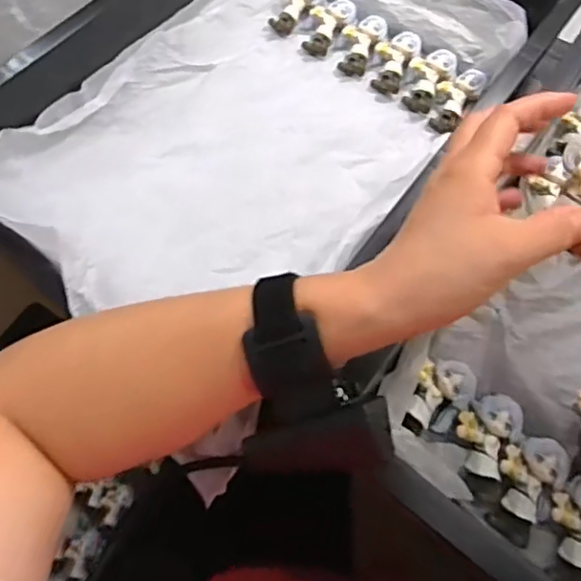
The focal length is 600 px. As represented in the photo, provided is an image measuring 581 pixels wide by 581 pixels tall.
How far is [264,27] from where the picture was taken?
507mm

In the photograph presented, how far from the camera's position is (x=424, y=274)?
0.265 meters

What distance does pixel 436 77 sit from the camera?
0.472 metres

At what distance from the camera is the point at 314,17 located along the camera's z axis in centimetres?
49.9

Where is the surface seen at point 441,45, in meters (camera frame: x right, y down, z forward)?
(0.131, -0.214, 0.479)

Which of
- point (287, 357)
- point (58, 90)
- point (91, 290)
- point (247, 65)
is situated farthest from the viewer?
point (247, 65)

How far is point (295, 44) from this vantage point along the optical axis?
504 mm

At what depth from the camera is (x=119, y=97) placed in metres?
0.475

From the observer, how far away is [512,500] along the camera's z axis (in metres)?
0.393

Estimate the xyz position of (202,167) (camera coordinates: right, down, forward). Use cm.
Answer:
(-7.1, -10.3, 47.9)

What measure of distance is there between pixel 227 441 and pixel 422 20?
1.203 feet

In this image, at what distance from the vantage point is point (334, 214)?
1.507 ft

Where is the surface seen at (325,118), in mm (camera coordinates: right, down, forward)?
(29, -149, 487)

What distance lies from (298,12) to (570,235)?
340mm

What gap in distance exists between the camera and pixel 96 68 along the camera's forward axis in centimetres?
46.1

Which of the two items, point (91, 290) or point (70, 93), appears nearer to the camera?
point (91, 290)

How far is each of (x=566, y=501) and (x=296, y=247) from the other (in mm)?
231

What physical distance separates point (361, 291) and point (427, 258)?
0.108 feet

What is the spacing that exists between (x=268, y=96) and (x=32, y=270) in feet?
0.781

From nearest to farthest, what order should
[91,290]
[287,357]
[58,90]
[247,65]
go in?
[287,357] → [91,290] → [58,90] → [247,65]

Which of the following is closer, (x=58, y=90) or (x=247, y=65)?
(x=58, y=90)

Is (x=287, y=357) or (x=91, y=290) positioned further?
(x=91, y=290)

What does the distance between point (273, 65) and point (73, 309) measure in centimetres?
27.2
